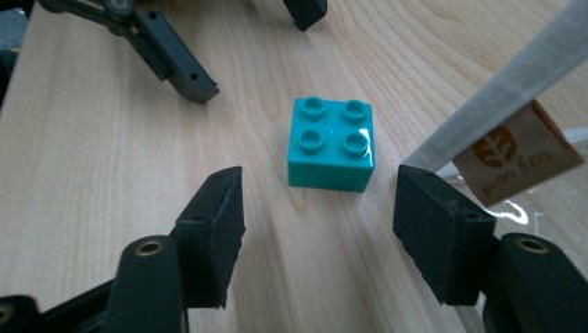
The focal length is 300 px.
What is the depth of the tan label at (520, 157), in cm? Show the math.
True size ≈ 2.9 cm
Edges: (474, 192), (559, 129)
Apparent size = √((559 - 474)² + (192 - 129)²) = 106 px
Depth = focal length × true size / apparent size = 300 × 2.9 / 106 = 8.2 cm
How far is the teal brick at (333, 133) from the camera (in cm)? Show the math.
True size ≈ 3.5 cm
Edges: (328, 188), (336, 102)
Apparent size = √((336 - 328)² + (188 - 102)²) = 86 px
Depth = focal length × true size / apparent size = 300 × 3.5 / 86 = 12.2 cm
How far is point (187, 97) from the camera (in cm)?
13.8
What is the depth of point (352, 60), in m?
0.167
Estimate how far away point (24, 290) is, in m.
0.101
